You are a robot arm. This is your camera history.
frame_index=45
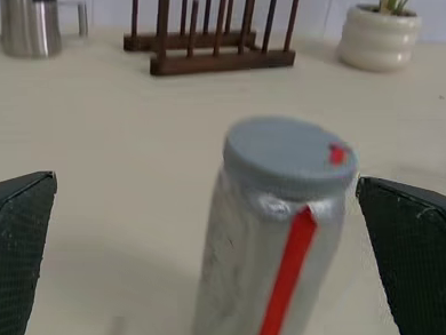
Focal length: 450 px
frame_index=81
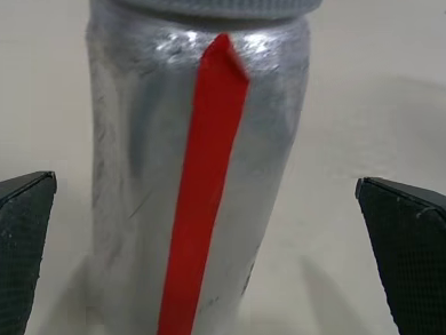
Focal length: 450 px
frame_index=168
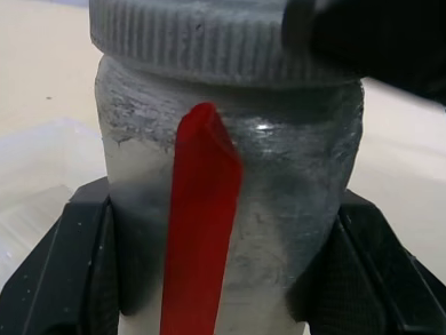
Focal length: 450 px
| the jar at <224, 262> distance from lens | 7 centimeters |
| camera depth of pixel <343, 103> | 6 centimeters |
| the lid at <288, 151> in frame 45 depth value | 16 centimeters |
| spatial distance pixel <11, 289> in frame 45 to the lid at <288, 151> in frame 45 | 10 centimeters |
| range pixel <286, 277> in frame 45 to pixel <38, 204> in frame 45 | 10 centimeters |
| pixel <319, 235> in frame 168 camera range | 7 centimeters |
